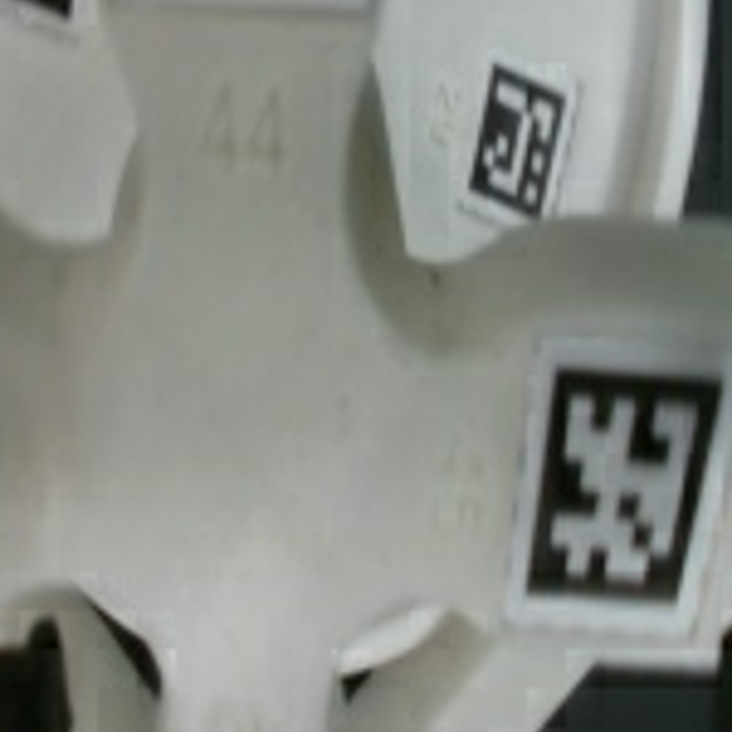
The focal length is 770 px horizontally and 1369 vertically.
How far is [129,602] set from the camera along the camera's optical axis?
0.095 m

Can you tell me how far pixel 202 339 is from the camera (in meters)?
0.084

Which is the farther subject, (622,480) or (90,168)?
(90,168)

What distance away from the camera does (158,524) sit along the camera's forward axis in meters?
0.092

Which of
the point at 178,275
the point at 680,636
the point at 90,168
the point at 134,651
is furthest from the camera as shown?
the point at 134,651

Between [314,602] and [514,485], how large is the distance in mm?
26

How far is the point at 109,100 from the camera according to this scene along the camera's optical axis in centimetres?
19.3

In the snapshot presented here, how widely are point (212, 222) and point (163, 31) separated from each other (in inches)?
0.49

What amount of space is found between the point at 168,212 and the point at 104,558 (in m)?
0.028

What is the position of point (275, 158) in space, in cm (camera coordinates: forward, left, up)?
(7.8, 0.9, 1.2)

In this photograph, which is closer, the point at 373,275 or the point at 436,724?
the point at 373,275

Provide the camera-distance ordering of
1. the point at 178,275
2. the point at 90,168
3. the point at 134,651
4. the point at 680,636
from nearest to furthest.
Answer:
1. the point at 178,275
2. the point at 680,636
3. the point at 90,168
4. the point at 134,651

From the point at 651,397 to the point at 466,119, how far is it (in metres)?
0.117

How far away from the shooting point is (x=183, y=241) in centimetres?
8.0

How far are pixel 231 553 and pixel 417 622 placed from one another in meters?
0.138

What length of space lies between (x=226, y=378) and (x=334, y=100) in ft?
0.073

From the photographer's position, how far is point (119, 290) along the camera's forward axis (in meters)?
0.082

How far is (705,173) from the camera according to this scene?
0.701 feet

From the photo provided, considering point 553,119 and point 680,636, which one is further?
point 553,119

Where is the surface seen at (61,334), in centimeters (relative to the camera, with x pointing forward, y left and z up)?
(8.4, 3.4, 0.2)

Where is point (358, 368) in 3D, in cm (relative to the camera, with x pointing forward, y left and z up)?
(8.7, 0.1, 0.0)

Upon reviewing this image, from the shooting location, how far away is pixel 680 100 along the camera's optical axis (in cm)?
19.7

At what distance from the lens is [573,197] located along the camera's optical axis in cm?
20.8
